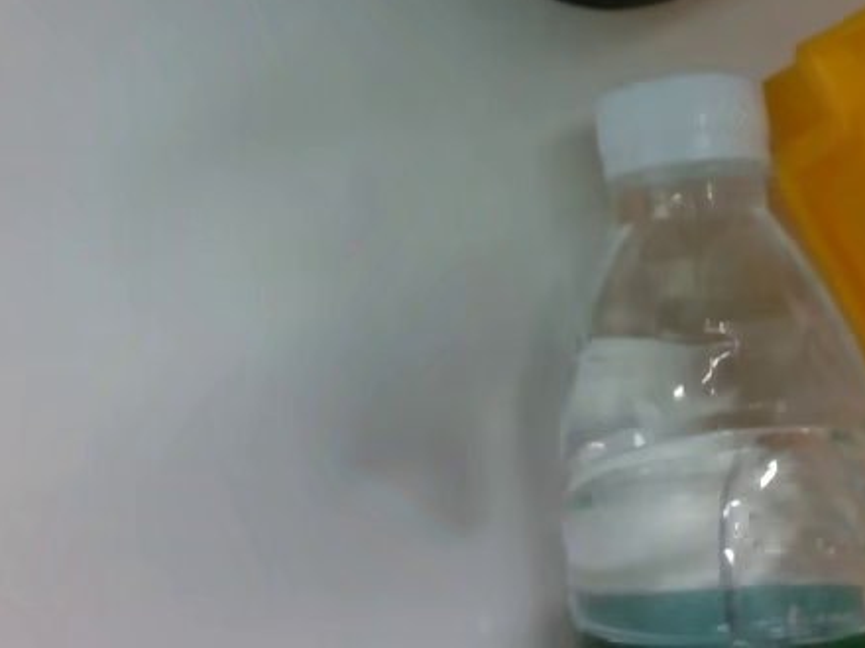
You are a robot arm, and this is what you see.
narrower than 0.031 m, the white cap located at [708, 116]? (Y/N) Y
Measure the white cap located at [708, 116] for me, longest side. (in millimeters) 30
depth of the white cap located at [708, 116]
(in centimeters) 20.9
